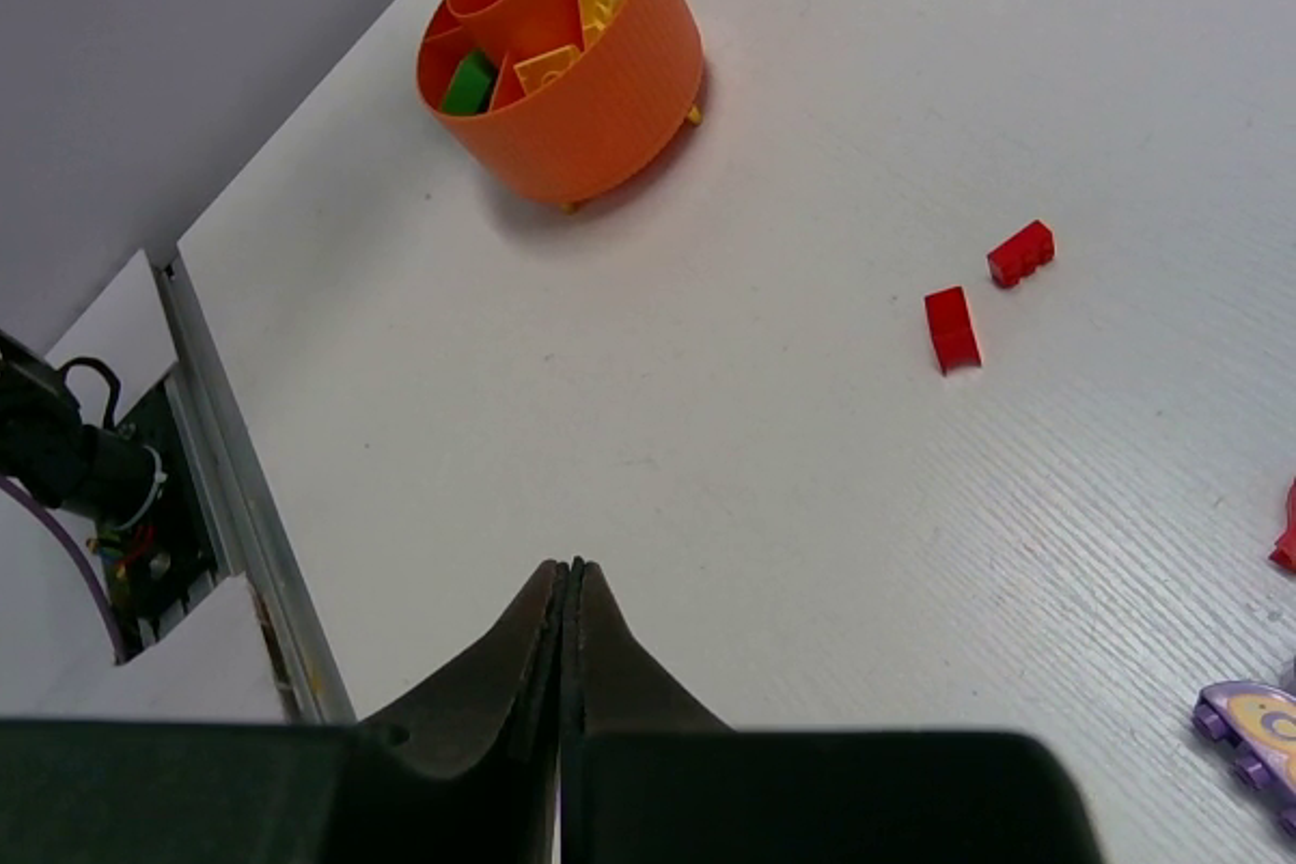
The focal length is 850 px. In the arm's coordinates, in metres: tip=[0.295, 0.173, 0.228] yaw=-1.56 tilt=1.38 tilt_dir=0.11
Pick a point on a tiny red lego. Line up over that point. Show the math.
Tiny red lego: at (1029, 248)
Going straight down, the gripper lands at: (862, 757)
Offset right in the image ≈ 0.099 m
Offset up in the image ≈ 0.189 m
Image right, in the arm's axes = (cos(yaw), sin(yaw)) = (cos(-1.56), sin(-1.56)) = (0.011, -1.000)
Image up, in the arm's axes = (-sin(yaw), cos(yaw)) = (1.000, 0.011)
Move = offset right × image right + offset up × image up = 0.099 × (0.011, -1.000) + 0.189 × (1.000, 0.011) = (0.190, -0.097) m
Target = tip + move = (0.295, 0.173) + (0.190, -0.097) = (0.485, 0.076) m
Distance to move = √(0.190² + (-0.097)²) = 0.213 m
Lined up before the move (within 0.02 m)? 0.213 ≥ 0.02, so no
